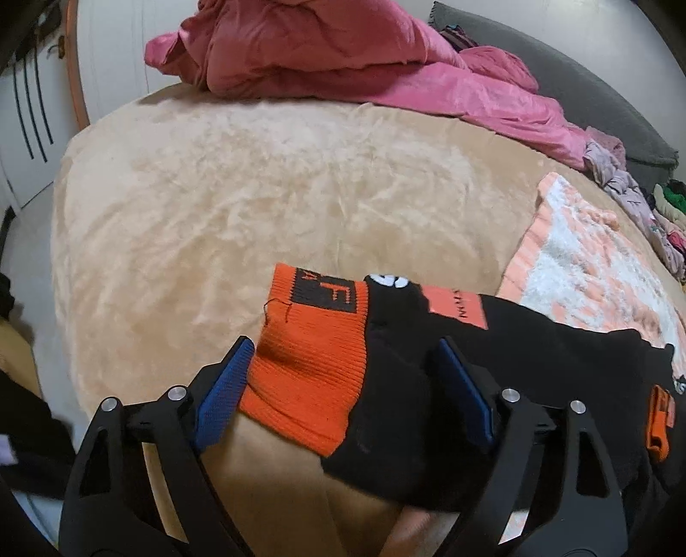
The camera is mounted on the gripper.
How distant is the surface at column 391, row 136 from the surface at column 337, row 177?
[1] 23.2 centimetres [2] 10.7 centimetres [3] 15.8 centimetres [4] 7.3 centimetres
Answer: 3
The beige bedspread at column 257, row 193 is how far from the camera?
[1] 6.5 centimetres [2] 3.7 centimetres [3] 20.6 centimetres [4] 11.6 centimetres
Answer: 3
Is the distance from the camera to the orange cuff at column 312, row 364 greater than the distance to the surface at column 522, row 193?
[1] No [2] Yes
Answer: 1
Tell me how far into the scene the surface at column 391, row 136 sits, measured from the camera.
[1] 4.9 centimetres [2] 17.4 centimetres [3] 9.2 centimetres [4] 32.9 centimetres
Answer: 4
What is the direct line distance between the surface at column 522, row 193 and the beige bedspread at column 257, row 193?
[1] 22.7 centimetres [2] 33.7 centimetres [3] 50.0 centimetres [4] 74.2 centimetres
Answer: 2
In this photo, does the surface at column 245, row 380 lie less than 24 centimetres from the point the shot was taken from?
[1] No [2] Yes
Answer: 2
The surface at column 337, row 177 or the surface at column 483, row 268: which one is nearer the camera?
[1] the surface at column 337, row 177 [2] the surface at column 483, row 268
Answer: 2
